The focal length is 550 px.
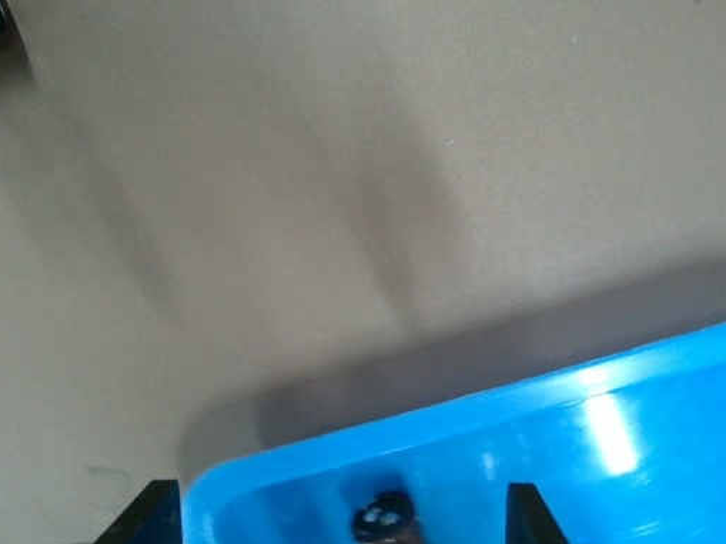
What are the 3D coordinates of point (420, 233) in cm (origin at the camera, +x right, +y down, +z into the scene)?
(2.2, -1.4, 21.0)

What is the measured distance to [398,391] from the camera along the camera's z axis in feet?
0.752

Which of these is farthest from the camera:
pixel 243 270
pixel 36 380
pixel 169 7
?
pixel 36 380

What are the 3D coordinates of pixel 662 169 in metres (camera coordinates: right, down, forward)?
(0.107, -0.037, 0.196)

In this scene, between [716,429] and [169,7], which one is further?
[716,429]

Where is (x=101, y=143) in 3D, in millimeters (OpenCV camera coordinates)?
(-96, -47, 209)

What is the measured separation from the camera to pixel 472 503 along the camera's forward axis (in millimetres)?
239

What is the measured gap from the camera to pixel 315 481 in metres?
0.242

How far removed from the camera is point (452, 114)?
0.645 ft

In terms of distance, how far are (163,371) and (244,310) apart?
1.86 inches

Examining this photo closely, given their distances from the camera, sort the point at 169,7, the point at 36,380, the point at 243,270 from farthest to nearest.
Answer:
1. the point at 36,380
2. the point at 243,270
3. the point at 169,7

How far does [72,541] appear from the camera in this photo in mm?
266

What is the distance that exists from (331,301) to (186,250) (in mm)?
60

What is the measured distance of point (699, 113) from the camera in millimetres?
190

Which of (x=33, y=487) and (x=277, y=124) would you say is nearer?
(x=277, y=124)

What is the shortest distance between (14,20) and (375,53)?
12.6 cm

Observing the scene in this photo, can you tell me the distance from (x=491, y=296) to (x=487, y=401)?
0.141 feet

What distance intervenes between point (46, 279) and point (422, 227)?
153 millimetres

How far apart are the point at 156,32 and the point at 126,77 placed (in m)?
0.019

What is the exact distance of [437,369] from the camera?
22.5 centimetres

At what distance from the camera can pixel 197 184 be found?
21.1 cm

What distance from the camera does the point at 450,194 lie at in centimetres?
20.4
